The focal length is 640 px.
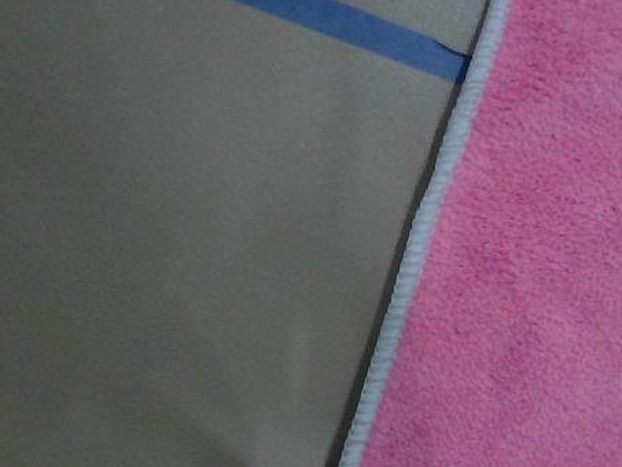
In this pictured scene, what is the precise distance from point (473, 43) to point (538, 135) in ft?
0.111

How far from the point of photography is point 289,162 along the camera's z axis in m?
0.172

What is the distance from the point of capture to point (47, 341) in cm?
16.0

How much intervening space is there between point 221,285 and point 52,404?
49mm

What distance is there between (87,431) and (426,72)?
0.131 meters

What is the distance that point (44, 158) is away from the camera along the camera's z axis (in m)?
0.159

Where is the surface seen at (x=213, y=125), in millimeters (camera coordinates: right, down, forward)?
(-25, -28, 168)

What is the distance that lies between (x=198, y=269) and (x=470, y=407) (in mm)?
87

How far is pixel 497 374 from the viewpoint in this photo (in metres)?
0.185

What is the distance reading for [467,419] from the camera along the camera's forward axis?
183mm

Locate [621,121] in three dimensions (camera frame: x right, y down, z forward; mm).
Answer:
(97, -35, 194)

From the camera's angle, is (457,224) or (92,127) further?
(457,224)

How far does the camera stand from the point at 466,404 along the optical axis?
18.3 cm

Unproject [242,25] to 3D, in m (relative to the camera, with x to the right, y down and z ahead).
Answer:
(-0.018, -0.055, 0.169)

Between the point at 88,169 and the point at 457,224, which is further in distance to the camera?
the point at 457,224

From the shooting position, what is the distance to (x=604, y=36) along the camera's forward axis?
0.193 m

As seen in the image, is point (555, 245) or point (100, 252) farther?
point (555, 245)

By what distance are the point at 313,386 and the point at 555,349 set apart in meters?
0.074

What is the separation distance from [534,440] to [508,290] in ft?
0.150

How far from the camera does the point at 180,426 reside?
0.548 feet

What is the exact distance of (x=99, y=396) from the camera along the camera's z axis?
0.163 m
